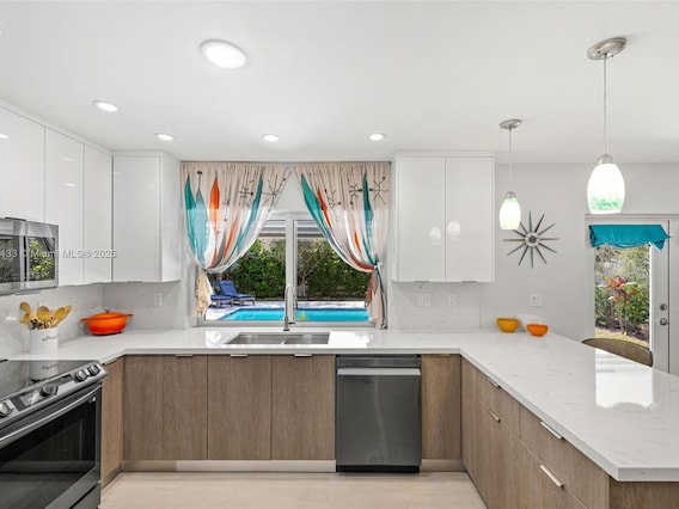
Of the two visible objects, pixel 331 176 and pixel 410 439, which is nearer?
pixel 410 439

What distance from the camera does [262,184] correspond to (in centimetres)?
327

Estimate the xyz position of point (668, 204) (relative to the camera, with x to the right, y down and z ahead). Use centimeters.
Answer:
(287, -43, 320)

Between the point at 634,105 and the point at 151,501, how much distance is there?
11.9 feet

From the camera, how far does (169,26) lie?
4.47 ft

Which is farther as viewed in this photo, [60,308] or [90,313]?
[90,313]

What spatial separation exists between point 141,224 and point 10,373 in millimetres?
1310

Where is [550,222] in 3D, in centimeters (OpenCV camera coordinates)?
(184, -28, 321)

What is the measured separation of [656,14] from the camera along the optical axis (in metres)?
1.28

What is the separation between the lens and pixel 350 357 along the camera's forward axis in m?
2.56

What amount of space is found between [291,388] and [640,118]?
2774 millimetres

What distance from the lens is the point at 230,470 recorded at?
2.60 m

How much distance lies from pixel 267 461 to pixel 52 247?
1.91 metres

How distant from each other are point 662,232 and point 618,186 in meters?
2.37

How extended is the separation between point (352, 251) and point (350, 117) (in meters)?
1.30

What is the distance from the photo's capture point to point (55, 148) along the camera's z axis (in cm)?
238

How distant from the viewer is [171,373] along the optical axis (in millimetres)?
2570

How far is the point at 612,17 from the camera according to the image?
129cm

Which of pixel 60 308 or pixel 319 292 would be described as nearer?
pixel 60 308

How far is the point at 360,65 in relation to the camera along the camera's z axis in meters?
1.62

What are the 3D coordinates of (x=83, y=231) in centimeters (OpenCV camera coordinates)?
(-180, -16, 265)
